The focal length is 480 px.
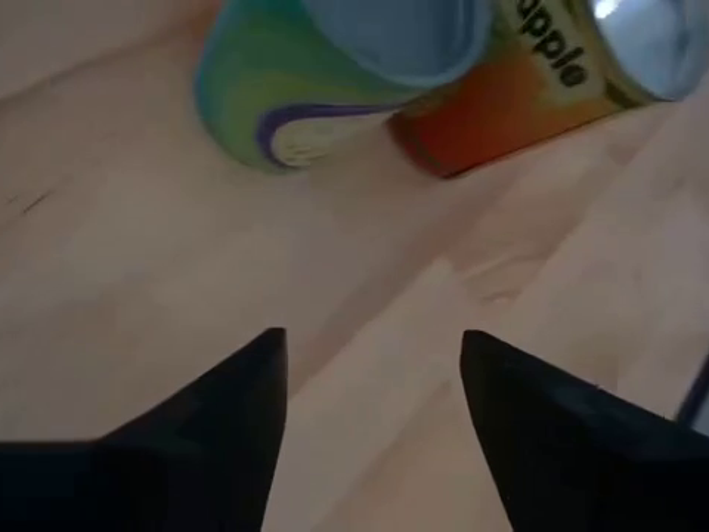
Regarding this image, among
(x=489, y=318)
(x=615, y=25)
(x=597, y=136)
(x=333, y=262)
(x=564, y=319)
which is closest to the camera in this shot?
(x=615, y=25)

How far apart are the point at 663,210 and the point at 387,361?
0.245 metres

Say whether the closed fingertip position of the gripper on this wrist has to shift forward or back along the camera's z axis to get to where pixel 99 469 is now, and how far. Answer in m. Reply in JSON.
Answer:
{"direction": "back", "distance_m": 0.075}

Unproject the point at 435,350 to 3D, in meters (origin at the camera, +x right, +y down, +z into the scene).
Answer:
(0.037, 0.039, 0.220)

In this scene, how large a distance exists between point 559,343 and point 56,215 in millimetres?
243

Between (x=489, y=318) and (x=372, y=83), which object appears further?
(x=489, y=318)

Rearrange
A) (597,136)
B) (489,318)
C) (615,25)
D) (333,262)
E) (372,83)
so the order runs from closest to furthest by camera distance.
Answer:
(372,83) → (615,25) → (333,262) → (489,318) → (597,136)

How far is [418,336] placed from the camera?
8.49 inches

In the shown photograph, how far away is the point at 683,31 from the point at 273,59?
135mm

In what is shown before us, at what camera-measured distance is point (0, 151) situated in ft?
0.463

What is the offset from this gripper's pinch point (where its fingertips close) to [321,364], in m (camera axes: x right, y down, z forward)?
(-0.019, 0.019, 0.080)

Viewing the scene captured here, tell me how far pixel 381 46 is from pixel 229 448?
0.324 ft

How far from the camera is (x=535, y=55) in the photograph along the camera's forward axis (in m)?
0.150

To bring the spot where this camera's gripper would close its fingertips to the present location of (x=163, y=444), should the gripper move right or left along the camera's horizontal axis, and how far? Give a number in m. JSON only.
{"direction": "left", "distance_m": 0.029}

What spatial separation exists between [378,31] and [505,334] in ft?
0.556

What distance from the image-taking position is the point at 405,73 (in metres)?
0.118

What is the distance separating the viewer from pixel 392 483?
202 mm

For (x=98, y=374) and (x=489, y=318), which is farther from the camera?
(x=489, y=318)

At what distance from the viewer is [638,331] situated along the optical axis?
0.303 m

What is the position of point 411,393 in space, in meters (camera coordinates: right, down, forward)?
(0.025, 0.056, 0.211)

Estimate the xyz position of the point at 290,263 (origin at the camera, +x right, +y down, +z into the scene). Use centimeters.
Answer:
(-2.5, -0.1, 18.7)

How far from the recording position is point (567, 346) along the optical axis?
26.7 cm

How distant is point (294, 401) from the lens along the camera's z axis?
183 mm

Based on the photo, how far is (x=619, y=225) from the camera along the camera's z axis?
0.302 meters

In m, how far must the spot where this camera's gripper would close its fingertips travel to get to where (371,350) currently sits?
0.094

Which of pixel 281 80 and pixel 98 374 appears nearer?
pixel 281 80

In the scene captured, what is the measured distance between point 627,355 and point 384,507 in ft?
0.610
